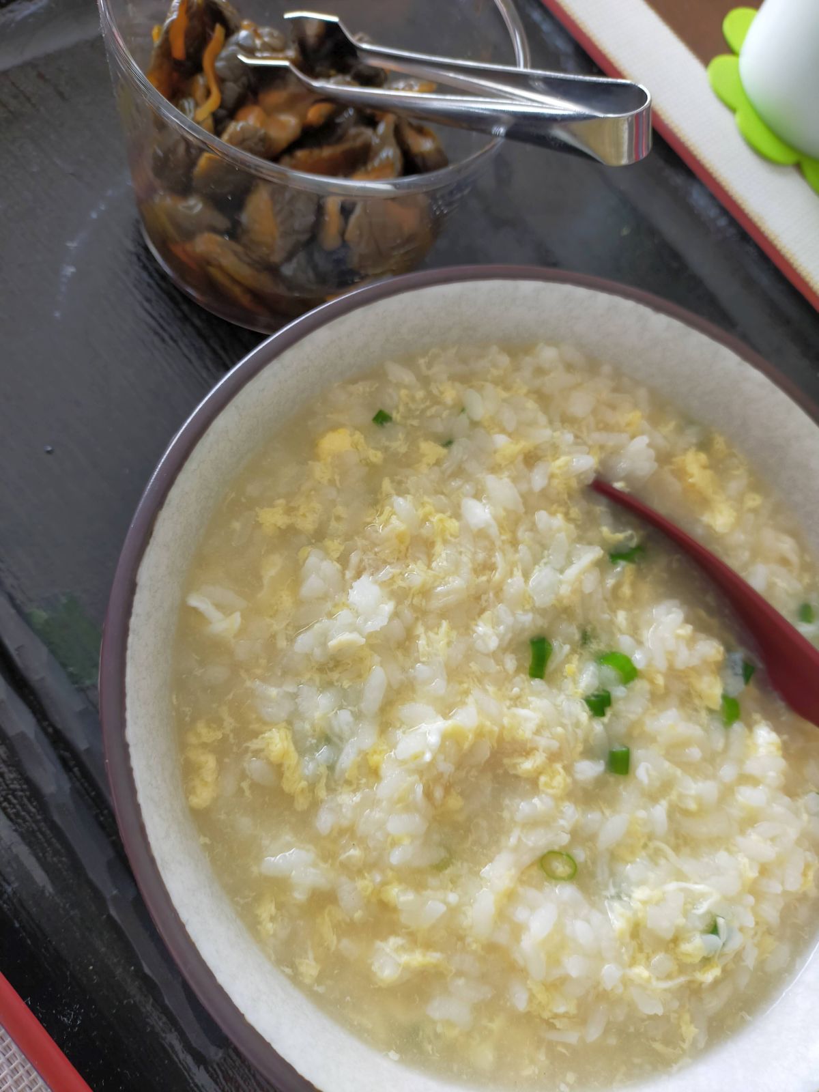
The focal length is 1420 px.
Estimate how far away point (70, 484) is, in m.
0.37
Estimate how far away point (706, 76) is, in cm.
44.1
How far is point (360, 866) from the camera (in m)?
0.34
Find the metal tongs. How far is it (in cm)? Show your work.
Pixel: (489, 96)
Edge pixels: (239, 54), (649, 132)
Apparent size = √((649 - 239)² + (132 - 54)²) = 417 px
Real size ≈ 10.5 cm
Distance = focal length × real size / apparent size = 1420 × 10.5 / 417 = 35.8 cm
